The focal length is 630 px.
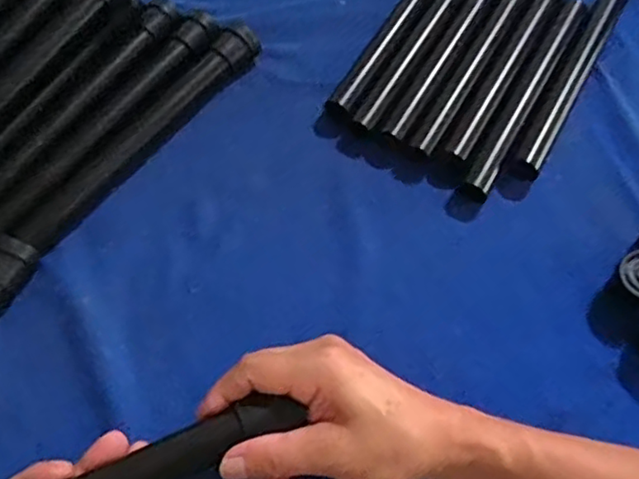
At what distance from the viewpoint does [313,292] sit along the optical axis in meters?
0.466

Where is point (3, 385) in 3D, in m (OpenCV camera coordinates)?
(-0.212, 0.098, 0.430)

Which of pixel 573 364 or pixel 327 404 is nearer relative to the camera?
pixel 327 404

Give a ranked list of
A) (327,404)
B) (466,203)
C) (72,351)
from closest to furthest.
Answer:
1. (327,404)
2. (72,351)
3. (466,203)

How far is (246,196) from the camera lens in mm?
484

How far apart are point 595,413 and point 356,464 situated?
0.189 meters

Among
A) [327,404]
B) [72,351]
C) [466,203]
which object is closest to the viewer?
[327,404]

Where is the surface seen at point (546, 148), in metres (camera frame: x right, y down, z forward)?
(0.174, -0.070, 0.484)

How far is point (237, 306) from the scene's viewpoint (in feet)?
1.499

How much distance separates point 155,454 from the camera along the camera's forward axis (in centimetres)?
40.0

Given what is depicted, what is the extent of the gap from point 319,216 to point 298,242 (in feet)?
0.083

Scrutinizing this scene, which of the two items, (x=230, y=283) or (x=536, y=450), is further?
(x=230, y=283)

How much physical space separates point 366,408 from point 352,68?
0.946 feet

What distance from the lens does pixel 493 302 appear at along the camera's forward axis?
1.518 ft

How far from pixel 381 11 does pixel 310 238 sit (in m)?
0.220

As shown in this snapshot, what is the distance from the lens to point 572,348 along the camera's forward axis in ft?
1.480

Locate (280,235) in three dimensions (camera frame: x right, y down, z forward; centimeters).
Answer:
(-2.9, -0.3, 47.4)

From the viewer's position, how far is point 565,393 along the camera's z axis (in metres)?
0.444

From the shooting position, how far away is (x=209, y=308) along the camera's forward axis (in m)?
0.455

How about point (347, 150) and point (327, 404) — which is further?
point (347, 150)

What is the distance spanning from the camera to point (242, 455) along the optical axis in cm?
35.0

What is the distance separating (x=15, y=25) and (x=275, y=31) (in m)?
0.214

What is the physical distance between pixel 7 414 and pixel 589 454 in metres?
0.361
